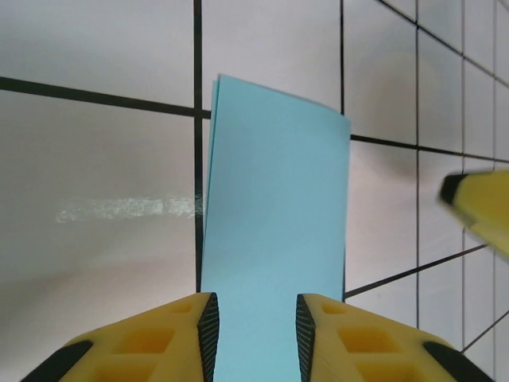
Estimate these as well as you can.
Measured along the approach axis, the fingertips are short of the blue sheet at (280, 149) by 0.088 m.
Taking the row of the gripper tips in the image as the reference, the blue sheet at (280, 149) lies above it.
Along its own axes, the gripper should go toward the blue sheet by 0.012 m right and 0.020 m up.
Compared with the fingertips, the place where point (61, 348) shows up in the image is lower.
